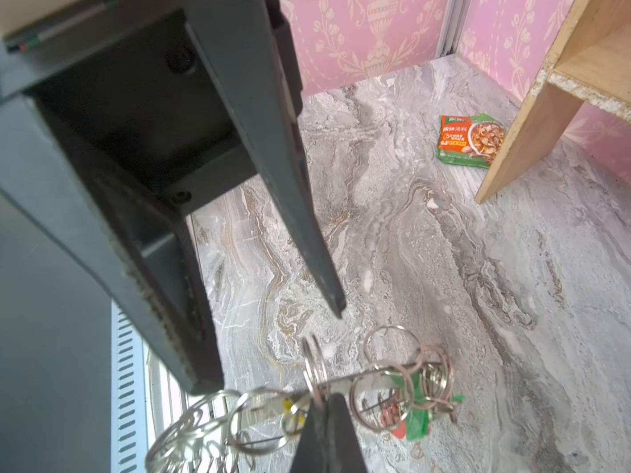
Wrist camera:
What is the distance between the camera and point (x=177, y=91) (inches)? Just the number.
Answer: 3.8
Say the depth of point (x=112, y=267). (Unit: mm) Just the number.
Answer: 72
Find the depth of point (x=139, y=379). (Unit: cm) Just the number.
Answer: 38.8
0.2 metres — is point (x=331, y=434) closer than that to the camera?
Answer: yep
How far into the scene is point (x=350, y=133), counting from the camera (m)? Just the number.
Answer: 0.622
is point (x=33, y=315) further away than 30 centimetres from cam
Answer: yep
